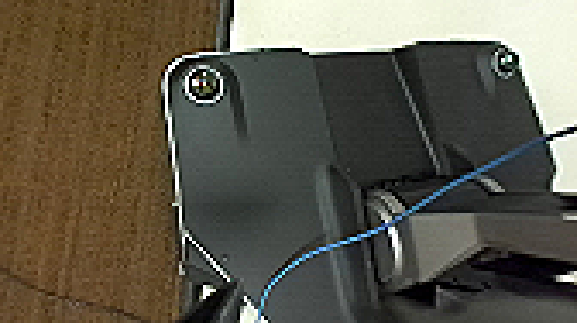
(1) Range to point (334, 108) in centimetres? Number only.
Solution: 49.8
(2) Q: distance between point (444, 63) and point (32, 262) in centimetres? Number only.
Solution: 84.3
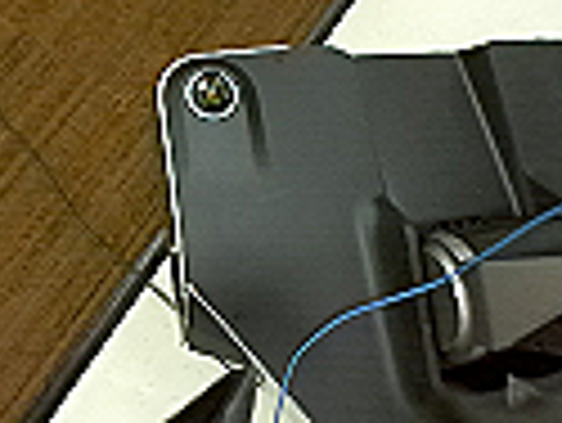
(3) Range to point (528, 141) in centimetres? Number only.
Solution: 48.2
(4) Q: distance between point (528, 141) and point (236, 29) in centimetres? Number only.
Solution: 52.7
